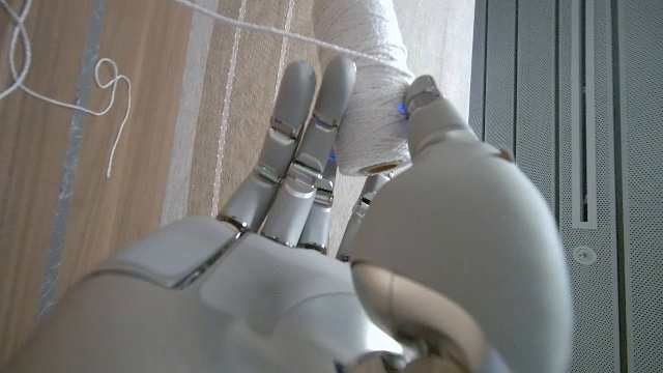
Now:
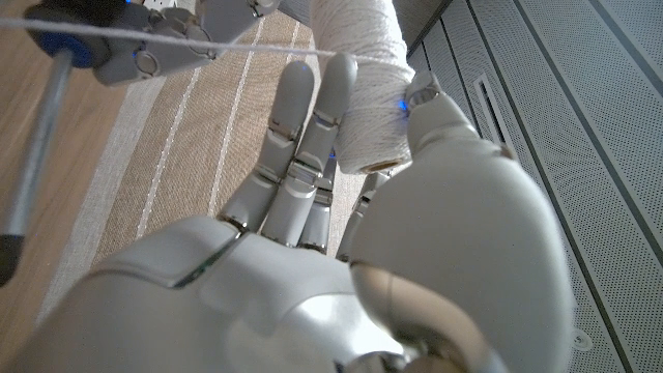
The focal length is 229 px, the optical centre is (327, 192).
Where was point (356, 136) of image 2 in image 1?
moved
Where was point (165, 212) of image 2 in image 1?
[243, 79]
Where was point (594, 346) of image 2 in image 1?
[596, 261]
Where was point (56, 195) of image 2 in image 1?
[173, 47]
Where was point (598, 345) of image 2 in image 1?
[601, 261]
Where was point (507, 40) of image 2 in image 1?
out of view
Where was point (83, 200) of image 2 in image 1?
[185, 59]
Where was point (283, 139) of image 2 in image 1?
moved
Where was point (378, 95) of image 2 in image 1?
moved
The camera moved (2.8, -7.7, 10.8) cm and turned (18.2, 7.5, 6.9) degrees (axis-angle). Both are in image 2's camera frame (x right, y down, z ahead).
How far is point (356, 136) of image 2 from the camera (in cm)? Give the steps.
Same point in image 1: it moved, so can't triangulate
Depth ≈ 11.4 cm
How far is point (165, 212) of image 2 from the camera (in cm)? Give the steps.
Same point in image 1: (243, 79)
Lens distortion: small, but non-square pixels can throw off triangulation
Depth ≈ 44.3 cm
